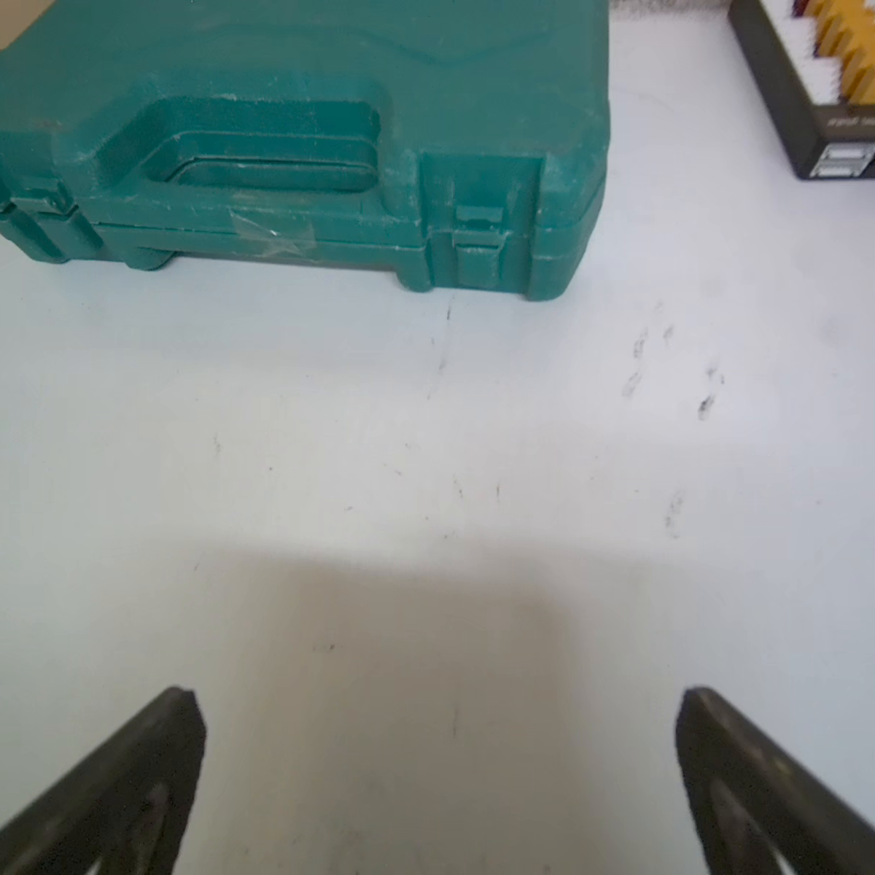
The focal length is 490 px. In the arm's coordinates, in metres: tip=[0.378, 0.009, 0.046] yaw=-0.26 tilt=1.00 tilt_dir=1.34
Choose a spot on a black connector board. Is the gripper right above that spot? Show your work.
Black connector board: at (870, 104)
Where the gripper would land: (446, 717)
Error right in the image ≈ 0.179 m
Error up in the image ≈ 0.206 m
Image right, in the arm's axes = (cos(yaw), sin(yaw)) = (cos(-0.26), sin(-0.26)) = (0.966, -0.257)
Image up, in the arm's axes = (-sin(yaw), cos(yaw)) = (0.257, 0.966)
Move = error right × image right + error up × image up = 0.179 × (0.966, -0.257) + 0.206 × (0.257, 0.966) = (0.226, 0.153) m
Goal = tip + move = (0.378, 0.009) + (0.226, 0.153) = (0.604, 0.162) m
Distance to move = √(0.226² + 0.153²) = 0.273 m
Lined up (within 0.02 m)? 0.273 ≥ 0.02, so no
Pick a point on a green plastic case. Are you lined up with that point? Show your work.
Green plastic case: at (394, 135)
Where the gripper would land: (446, 717)
Error right in the image ≈ -0.013 m
Error up in the image ≈ 0.149 m
Image right, in the arm's axes = (cos(yaw), sin(yaw)) = (cos(-0.26), sin(-0.26)) = (0.966, -0.257)
Image up, in the arm's axes = (-sin(yaw), cos(yaw)) = (0.257, 0.966)
Move = error right × image right + error up × image up = -0.013 × (0.966, -0.257) + 0.149 × (0.257, 0.966) = (0.026, 0.147) m
Goal = tip + move = (0.378, 0.009) + (0.026, 0.147) = (0.404, 0.156) m
Distance to move = √(0.026² + 0.147²) = 0.149 m
Lined up (within 0.02 m)? 0.149 ≥ 0.02, so no
